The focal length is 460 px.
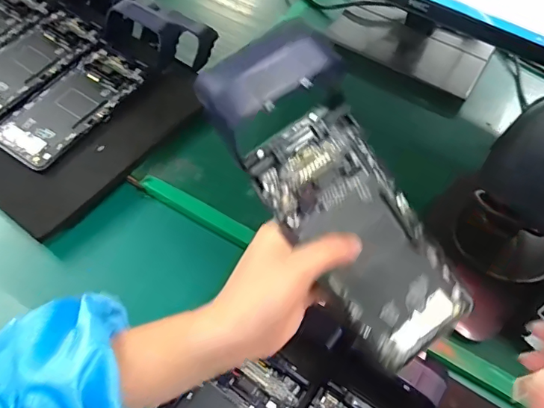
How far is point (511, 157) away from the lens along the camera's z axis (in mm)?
266

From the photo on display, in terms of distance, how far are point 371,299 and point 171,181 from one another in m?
0.27

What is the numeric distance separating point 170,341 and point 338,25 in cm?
52.1

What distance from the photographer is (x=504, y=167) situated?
27.2 centimetres

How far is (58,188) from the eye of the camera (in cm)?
45.8

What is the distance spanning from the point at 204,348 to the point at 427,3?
485mm

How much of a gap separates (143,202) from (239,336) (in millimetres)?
258

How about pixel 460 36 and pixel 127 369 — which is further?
pixel 460 36

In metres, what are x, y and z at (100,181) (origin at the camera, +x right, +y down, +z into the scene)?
(-0.172, -0.022, 0.469)

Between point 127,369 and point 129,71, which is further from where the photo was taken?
point 129,71

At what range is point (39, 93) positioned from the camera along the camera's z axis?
0.51 meters

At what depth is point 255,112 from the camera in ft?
0.84

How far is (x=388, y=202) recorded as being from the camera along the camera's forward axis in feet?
0.99

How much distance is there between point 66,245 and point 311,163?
0.29m

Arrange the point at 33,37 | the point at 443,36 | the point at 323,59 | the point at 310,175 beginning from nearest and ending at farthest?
the point at 323,59
the point at 310,175
the point at 33,37
the point at 443,36

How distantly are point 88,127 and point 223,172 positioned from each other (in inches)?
5.76

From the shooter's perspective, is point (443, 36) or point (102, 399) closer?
point (102, 399)

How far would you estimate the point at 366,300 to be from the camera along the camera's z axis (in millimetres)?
299

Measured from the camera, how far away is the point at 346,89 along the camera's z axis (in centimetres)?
61.7

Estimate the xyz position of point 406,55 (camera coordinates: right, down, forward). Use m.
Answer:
(0.185, -0.205, 0.632)

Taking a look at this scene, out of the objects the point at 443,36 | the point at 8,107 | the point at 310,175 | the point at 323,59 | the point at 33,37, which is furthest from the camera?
the point at 443,36

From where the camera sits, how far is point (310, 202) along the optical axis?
292 millimetres

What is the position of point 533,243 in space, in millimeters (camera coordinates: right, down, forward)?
(253, 38, 439)
